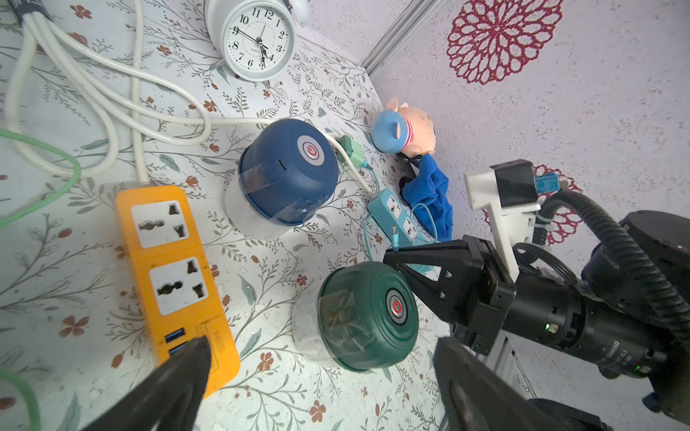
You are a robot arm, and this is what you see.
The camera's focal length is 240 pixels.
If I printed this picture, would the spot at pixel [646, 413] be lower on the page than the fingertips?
yes

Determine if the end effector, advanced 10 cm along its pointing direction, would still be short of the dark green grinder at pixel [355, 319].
no

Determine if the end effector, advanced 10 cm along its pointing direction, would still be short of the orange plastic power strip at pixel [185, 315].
no

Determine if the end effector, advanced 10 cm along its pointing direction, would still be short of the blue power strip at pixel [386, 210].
yes

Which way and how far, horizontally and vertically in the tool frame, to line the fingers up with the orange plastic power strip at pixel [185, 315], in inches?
4.2 left / 2.2 down

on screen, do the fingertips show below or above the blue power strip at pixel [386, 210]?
below

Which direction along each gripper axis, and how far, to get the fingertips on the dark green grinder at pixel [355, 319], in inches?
0.9 right / 2.7 down / 2.9 forward

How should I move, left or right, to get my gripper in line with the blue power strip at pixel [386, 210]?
right

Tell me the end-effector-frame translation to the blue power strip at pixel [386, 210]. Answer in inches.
3.9 right / 3.5 down / 11.9 forward

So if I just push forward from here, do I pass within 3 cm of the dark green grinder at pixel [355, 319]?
no

